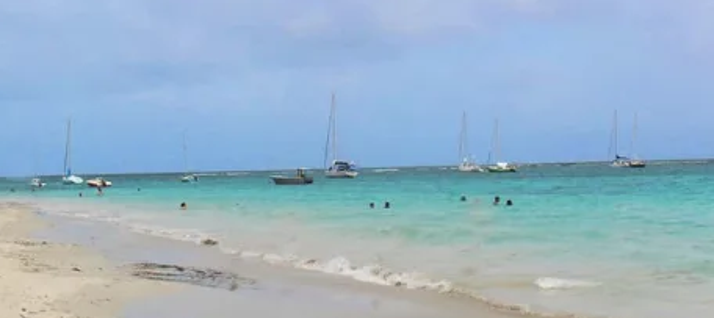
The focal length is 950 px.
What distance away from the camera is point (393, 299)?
524 inches

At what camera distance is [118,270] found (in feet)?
54.9

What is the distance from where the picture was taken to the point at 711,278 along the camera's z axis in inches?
591

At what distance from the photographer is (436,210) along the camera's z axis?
3951 cm

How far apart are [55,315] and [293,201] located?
45.7 metres

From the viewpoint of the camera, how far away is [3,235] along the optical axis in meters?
24.7

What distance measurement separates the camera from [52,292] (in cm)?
1235

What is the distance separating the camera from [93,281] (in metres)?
14.4

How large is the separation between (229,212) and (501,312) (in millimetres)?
32538

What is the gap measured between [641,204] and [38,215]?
25846 mm

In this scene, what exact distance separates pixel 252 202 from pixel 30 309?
44.8m

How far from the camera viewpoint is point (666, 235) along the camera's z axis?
2373 centimetres

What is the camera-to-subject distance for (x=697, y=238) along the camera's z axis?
22409 mm

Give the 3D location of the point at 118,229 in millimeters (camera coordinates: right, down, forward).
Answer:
(-7846, 2311, 30748)

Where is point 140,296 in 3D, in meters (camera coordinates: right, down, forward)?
(-3.00, 1.90, 12.95)

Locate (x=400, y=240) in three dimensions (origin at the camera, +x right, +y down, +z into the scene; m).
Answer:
(1.08, 2.07, 24.15)
